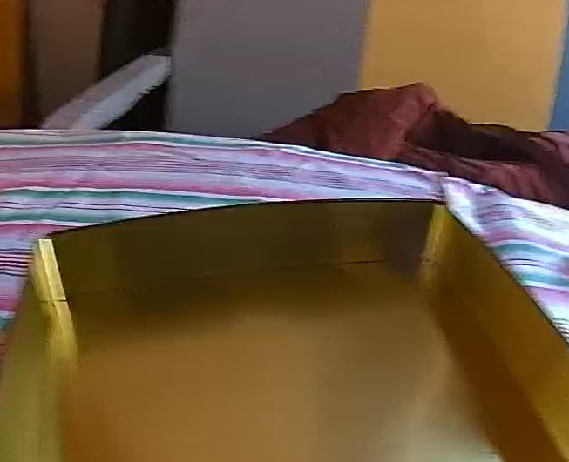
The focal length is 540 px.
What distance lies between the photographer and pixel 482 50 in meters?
0.96

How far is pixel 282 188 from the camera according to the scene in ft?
1.60

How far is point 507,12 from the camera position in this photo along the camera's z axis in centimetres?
92.8

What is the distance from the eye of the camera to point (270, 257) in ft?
1.20

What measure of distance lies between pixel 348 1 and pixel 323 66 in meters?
0.14

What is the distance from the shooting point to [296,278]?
0.36 m

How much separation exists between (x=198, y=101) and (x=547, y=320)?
925 millimetres

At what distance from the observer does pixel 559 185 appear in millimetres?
614

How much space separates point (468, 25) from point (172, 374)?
3.018ft

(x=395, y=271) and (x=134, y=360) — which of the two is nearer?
(x=134, y=360)

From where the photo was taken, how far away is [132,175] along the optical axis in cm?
50.7

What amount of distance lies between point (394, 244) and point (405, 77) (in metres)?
0.71

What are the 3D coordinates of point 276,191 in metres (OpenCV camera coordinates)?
(-0.007, -0.035, 0.481)

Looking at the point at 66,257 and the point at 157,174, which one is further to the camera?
the point at 157,174

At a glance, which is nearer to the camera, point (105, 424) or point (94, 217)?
point (105, 424)

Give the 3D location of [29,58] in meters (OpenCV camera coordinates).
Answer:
(-0.683, -0.516, 1.316)

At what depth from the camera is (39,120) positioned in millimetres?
1414
